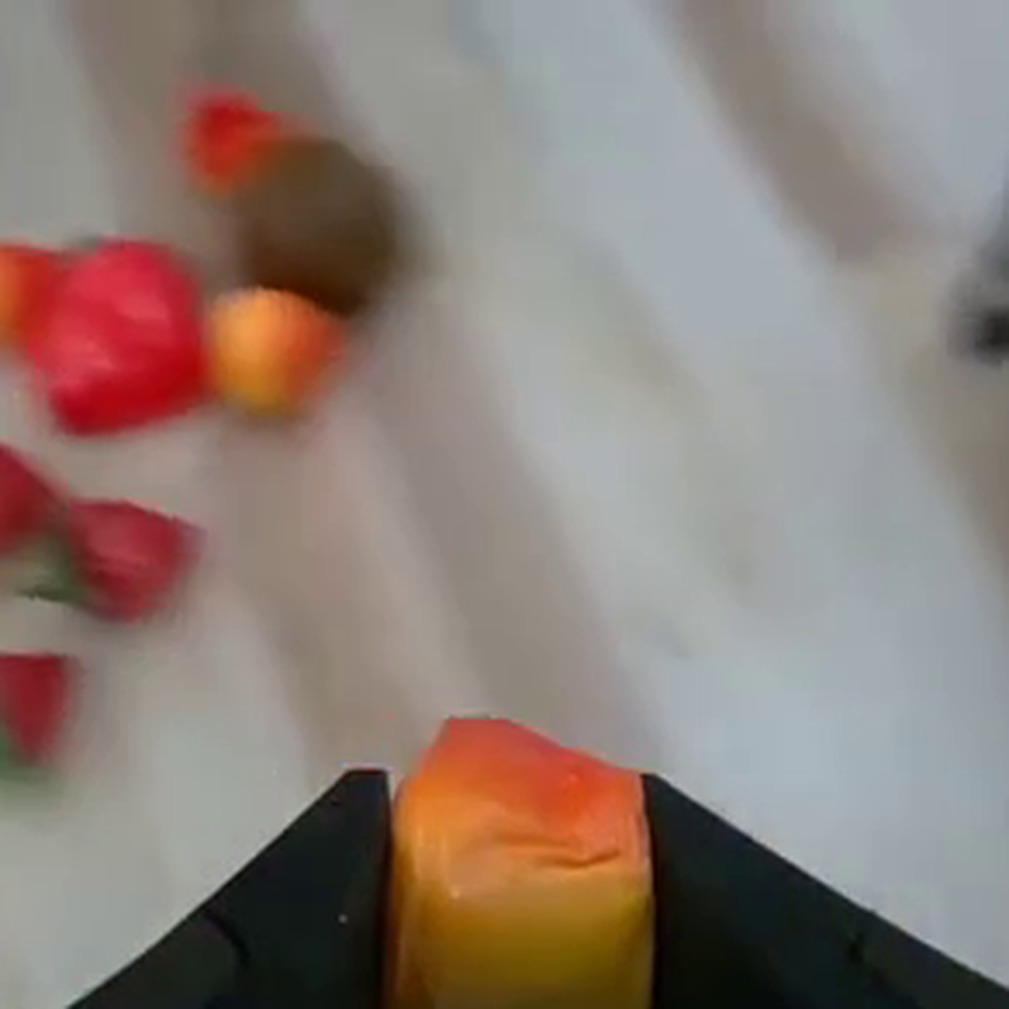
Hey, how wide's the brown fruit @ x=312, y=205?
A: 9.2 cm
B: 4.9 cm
B
